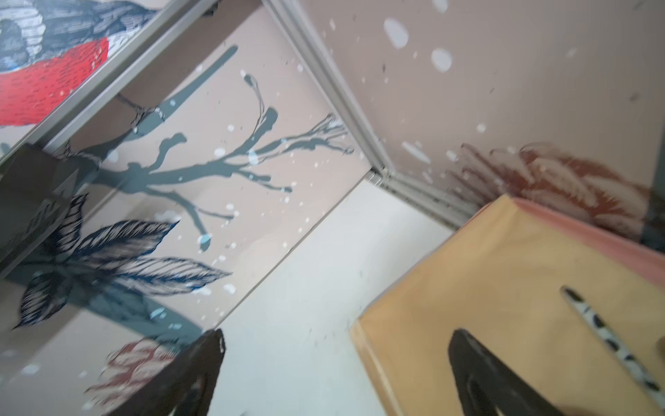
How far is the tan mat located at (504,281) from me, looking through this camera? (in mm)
247 mm.
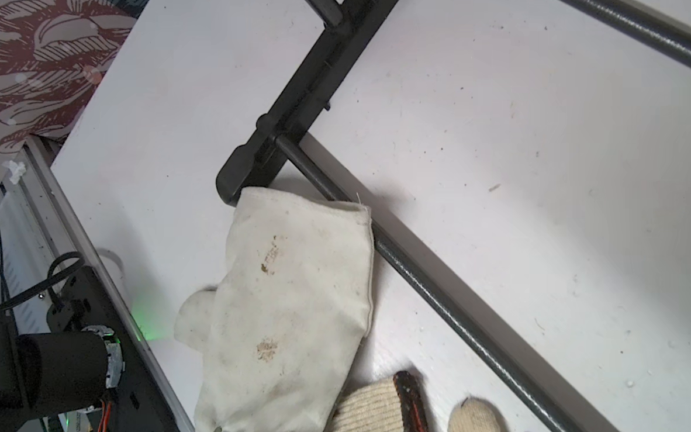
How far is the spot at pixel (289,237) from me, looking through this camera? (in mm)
297 mm.
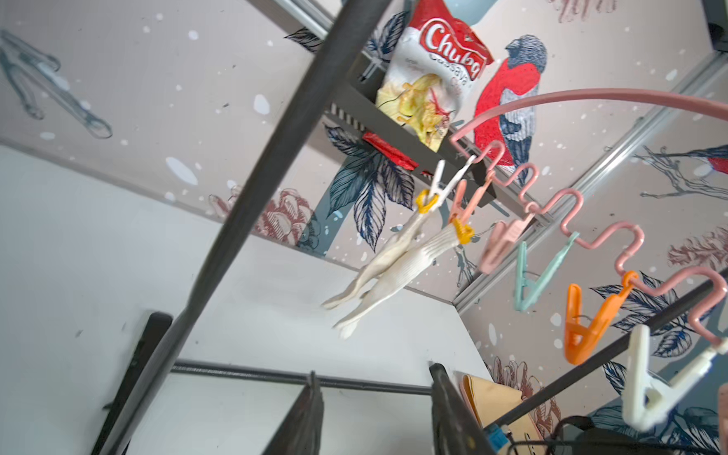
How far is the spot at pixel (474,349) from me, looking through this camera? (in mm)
856 mm.
